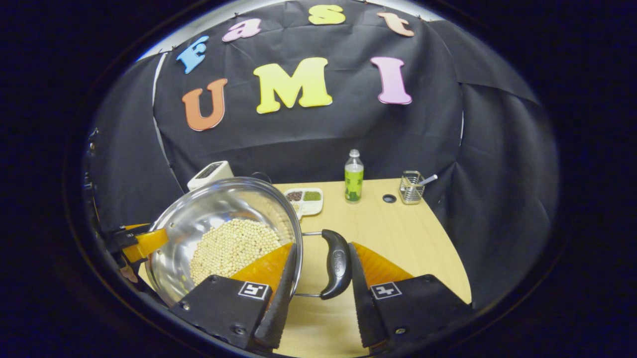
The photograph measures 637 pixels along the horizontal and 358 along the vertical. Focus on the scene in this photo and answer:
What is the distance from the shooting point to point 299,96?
24.75 inches

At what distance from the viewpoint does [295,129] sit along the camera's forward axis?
0.701 m

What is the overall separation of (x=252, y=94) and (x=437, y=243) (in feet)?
3.250

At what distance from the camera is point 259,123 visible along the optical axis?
679 mm

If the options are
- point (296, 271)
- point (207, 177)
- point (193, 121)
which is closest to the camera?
point (296, 271)

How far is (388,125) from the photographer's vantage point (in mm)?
661

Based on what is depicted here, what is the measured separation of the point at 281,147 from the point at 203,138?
0.460 metres

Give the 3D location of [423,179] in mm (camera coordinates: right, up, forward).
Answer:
(370, 14, 485)

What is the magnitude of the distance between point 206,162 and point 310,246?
771mm

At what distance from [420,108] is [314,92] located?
0.523 meters

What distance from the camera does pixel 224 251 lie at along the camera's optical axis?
180mm

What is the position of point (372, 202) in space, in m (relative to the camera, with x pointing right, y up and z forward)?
(0.195, -0.079, 0.558)

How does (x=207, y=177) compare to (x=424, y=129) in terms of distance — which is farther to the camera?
(x=424, y=129)

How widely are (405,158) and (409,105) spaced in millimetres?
316

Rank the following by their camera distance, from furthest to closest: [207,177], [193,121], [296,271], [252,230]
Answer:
[193,121]
[207,177]
[252,230]
[296,271]

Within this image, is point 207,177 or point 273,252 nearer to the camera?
point 273,252

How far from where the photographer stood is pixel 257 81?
0.571 metres

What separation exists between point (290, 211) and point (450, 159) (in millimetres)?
977

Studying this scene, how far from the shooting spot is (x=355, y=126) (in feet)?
2.228

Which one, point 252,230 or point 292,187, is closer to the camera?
point 252,230

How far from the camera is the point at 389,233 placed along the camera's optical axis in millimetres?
420

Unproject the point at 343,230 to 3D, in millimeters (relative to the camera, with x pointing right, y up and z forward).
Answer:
(70, -162, 458)

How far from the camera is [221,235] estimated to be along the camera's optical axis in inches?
7.94
